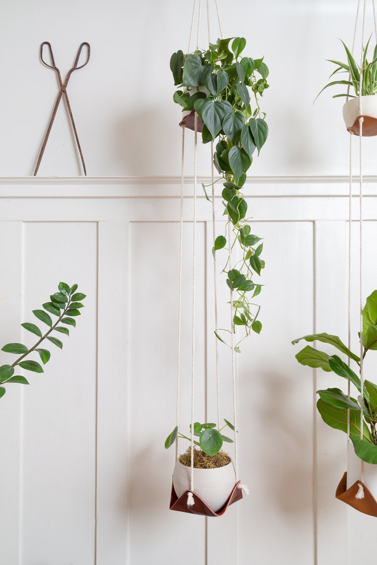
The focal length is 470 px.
Prompt: What's the real length of the philodendron vine at (233, 145), longest dimension?
Response: It comes to about 23.3 in.

Prompt: the rusty metal scissors vs the white ceramic pot at (206, 483), which is further away
Response: The rusty metal scissors is more distant.

Prompt: what's the real distance the philodendron vine at (233, 145) to the rusty metal scissors at (60, 95)
Response: The distance is about 18.6 in.

Prompt: Let me know the length of the rusty metal scissors.
Response: I make the rusty metal scissors about 12.9 in.

Prompt: What's the camera's distance to the philodendron vine at (233, 145)?
Response: Looks like 35.0 in.

